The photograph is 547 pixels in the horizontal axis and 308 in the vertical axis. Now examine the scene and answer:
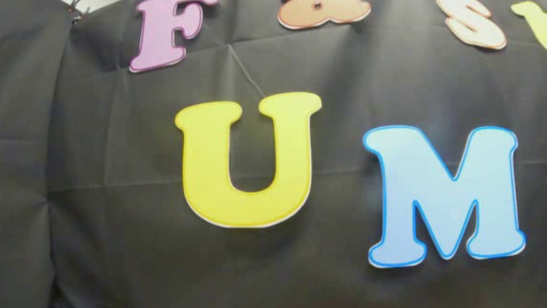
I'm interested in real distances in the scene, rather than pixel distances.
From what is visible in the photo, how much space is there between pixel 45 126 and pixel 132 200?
18.71 inches

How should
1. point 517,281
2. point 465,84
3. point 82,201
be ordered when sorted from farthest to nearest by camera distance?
point 82,201
point 465,84
point 517,281

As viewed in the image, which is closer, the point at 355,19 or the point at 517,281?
the point at 517,281

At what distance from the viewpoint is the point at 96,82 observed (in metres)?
0.774

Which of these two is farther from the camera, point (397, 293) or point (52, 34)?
point (52, 34)

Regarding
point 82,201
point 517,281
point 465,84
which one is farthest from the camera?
point 82,201

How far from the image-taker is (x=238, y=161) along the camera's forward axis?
0.614 meters

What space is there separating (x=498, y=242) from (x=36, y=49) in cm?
134.8

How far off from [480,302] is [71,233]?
3.394 feet

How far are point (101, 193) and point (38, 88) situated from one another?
486 millimetres

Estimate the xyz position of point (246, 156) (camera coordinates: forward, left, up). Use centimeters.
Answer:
(61.1, 5.3, -0.6)

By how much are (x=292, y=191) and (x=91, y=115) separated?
0.622m

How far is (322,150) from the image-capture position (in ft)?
1.926

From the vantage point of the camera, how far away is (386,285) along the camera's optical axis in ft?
1.614

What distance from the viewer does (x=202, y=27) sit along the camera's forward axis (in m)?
0.717

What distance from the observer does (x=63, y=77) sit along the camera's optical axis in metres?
0.807

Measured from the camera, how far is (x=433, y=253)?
0.479 meters

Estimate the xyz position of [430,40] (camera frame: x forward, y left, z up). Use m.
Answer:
(0.588, -0.355, 0.314)

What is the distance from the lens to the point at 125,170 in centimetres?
68.9

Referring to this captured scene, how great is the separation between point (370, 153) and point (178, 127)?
0.413 m

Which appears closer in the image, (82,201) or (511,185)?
(511,185)

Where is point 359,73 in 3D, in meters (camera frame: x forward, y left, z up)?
(0.590, -0.175, 0.193)

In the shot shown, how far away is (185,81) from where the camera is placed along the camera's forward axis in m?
0.695
